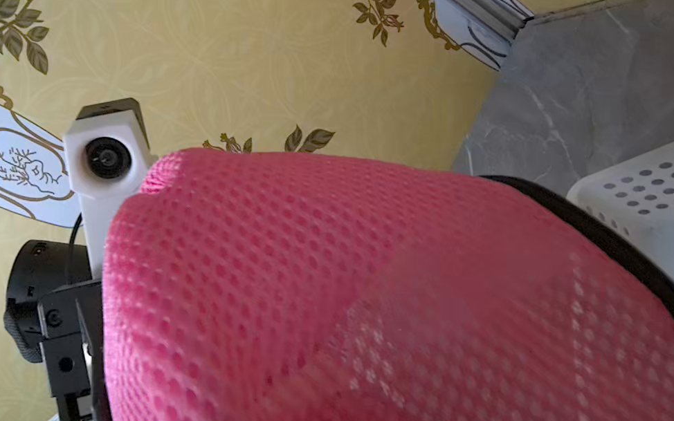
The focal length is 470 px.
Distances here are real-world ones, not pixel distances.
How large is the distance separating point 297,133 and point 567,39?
39.6cm

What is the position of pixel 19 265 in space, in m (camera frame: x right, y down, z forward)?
(-0.200, 0.033, 0.266)

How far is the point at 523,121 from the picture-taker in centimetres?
70.4

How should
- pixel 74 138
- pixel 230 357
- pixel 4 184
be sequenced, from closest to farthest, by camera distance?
pixel 230 357
pixel 74 138
pixel 4 184

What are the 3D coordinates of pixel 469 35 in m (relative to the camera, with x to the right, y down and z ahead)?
(0.217, -0.281, 0.836)

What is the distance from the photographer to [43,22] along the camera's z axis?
586 mm

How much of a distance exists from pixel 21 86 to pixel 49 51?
0.062 meters

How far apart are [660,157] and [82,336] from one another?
0.443m

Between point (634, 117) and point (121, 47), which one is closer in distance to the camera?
point (634, 117)

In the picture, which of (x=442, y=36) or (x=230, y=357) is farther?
(x=442, y=36)

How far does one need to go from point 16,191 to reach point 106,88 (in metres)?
0.195

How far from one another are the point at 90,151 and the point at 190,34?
20.80 inches

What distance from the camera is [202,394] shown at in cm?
7.9

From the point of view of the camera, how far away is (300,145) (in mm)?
765

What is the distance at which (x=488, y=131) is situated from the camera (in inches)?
29.80

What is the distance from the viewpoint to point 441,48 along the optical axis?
2.750ft

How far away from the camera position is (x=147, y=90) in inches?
25.85

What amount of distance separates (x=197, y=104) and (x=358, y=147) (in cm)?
27.9

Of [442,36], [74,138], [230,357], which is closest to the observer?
[230,357]

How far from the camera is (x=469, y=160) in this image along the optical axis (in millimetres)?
769

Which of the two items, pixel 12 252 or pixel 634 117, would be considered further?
pixel 12 252

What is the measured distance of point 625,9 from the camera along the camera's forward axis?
64.3 cm

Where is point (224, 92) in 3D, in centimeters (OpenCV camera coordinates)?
(-17.7, -17.3, 70.2)
